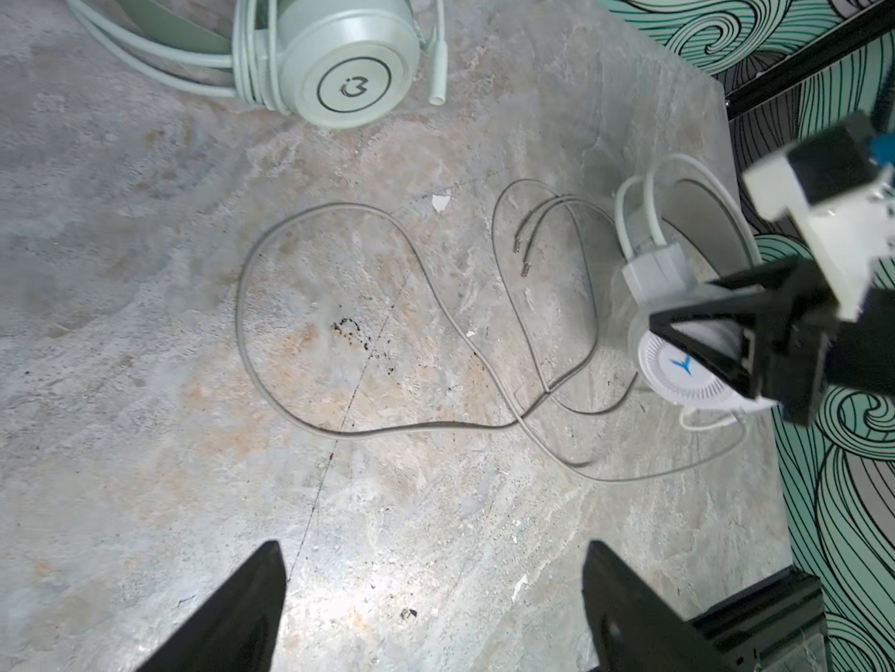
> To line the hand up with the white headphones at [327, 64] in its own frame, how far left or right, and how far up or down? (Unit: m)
0.060 meters to the left; 0.121 meters up.
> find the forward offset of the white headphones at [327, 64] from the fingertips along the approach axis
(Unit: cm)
Approximately 21.8 centimeters.
